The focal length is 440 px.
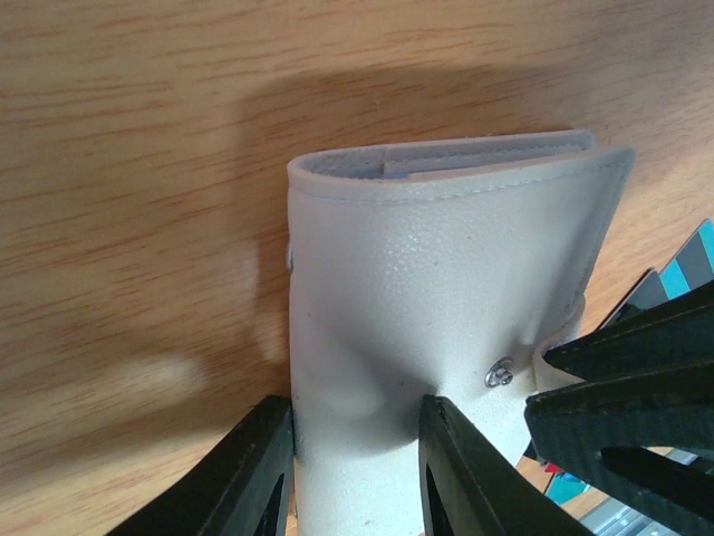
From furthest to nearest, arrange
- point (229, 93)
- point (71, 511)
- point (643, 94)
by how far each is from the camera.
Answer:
point (643, 94) → point (71, 511) → point (229, 93)

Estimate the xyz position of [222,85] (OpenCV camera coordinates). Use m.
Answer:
(-0.019, -0.026, 0.063)

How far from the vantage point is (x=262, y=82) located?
0.066 m

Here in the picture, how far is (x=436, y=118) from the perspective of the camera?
8.3 centimetres

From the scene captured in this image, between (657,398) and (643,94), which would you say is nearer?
(657,398)

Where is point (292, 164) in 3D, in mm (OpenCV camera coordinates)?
(-10, -16, 69)

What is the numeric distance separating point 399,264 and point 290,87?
0.033 m

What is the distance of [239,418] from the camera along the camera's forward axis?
3.74 inches

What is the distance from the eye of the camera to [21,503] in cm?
7.9

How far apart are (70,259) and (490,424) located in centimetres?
10.1

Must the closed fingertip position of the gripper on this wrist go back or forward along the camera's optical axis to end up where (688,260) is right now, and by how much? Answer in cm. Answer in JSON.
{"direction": "forward", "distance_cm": 7.1}

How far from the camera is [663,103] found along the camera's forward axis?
114 millimetres

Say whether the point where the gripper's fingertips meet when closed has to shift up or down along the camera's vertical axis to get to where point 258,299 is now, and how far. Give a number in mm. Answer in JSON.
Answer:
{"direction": "up", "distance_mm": 27}

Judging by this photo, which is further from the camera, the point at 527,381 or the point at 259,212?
the point at 527,381

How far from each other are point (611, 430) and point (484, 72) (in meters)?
0.071

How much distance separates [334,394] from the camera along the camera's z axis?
0.272 ft

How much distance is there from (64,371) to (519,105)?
0.099 meters

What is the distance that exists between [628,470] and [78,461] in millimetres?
106

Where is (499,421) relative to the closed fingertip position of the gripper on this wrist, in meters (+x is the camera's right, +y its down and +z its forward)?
(0.038, 0.008, 0.020)

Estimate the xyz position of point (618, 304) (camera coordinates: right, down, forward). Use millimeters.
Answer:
(96, 14, 157)

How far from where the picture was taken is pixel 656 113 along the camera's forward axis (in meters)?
0.115

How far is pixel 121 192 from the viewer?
6.3 centimetres

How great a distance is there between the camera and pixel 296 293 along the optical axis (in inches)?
3.09

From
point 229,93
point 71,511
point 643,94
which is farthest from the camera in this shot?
point 643,94

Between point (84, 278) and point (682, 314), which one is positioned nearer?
point (84, 278)

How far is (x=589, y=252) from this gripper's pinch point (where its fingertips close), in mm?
66

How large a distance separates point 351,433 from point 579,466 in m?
0.048
